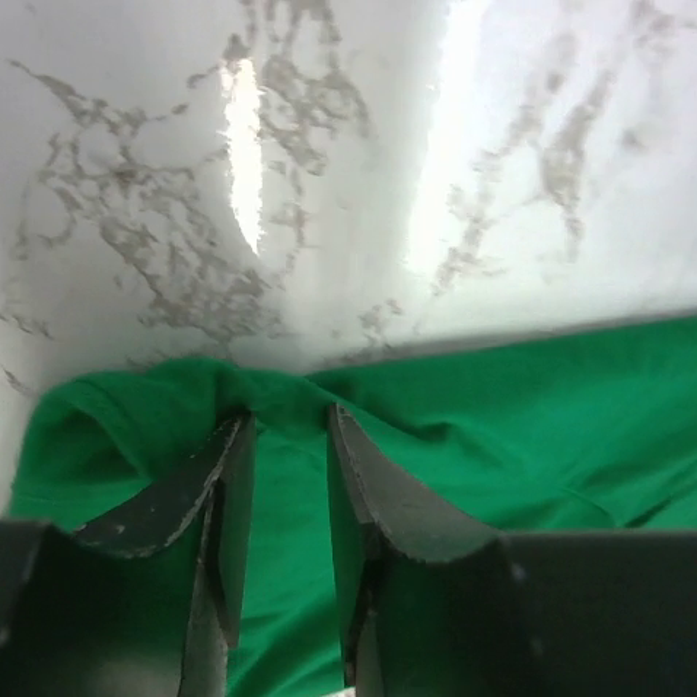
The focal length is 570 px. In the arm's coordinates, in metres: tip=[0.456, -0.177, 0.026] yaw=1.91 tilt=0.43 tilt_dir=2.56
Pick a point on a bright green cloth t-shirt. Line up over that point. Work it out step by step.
Bright green cloth t-shirt: at (611, 427)
Spot straight below the gripper: (279, 404)
Offset right in the image: about 0.130 m
Offset up in the image: about -0.048 m
Image right, in the arm's axes = (cos(yaw), sin(yaw)) = (cos(1.91), sin(1.91)) = (-0.333, 0.943)
Image up, in the arm's axes = (-sin(yaw), cos(yaw)) = (-0.943, -0.333)
Move = offset right * image right + offset up * image up = 0.130 * (-0.333, 0.943) + (-0.048) * (-0.943, -0.333) = (0.002, 0.139) m
Target = tip + move = (0.456, -0.177) + (0.002, 0.139) = (0.458, -0.038) m
Distance to move = sqrt(0.002^2 + 0.139^2) = 0.139 m
Lined up to begin with (within 0.02 m)? 0.139 >= 0.02, so no
